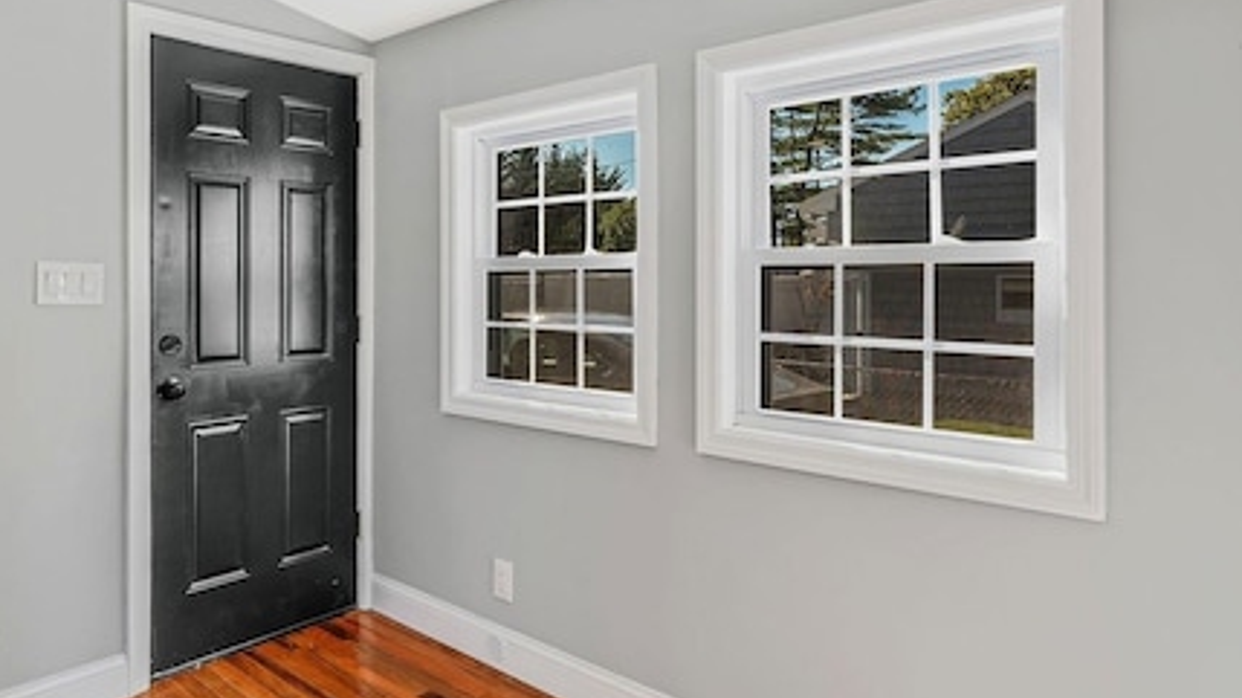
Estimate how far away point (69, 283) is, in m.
2.63
